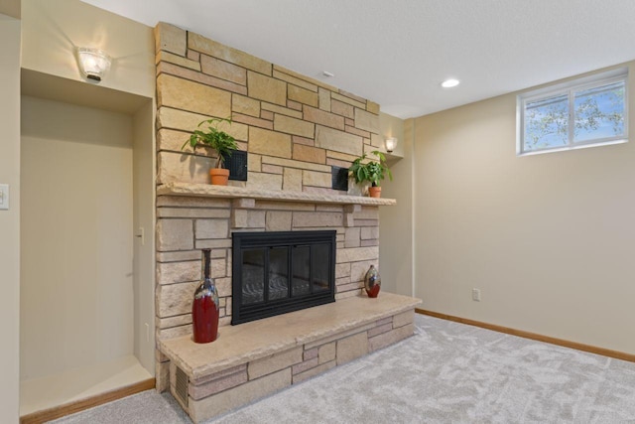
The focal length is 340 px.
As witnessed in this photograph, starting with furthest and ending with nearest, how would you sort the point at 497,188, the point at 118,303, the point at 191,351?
1. the point at 497,188
2. the point at 118,303
3. the point at 191,351

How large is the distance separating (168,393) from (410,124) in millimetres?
3970

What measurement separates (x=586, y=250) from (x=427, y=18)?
252 cm

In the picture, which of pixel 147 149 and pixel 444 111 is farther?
pixel 444 111

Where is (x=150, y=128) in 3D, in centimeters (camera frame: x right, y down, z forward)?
(-119, -59, 242)

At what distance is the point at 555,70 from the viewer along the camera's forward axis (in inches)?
120

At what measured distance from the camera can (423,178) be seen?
4.39 meters

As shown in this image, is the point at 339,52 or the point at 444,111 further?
the point at 444,111

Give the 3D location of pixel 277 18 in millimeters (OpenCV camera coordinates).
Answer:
(-273, -1315, 2307)

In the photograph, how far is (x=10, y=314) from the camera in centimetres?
176

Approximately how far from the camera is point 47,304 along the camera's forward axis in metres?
2.41

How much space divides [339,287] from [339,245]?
0.43 meters

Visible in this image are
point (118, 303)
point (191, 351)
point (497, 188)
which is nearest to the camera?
point (191, 351)

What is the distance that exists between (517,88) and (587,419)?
2911 millimetres

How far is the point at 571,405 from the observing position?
7.13ft

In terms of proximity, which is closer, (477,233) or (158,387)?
(158,387)

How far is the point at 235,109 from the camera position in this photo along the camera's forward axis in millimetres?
2729

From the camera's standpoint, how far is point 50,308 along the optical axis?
242cm

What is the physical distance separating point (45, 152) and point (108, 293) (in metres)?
1.13

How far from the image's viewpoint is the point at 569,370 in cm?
266

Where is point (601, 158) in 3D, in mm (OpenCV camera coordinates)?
(2536, -478, 3027)

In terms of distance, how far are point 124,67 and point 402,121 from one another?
3.37m

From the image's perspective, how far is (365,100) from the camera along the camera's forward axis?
384 cm
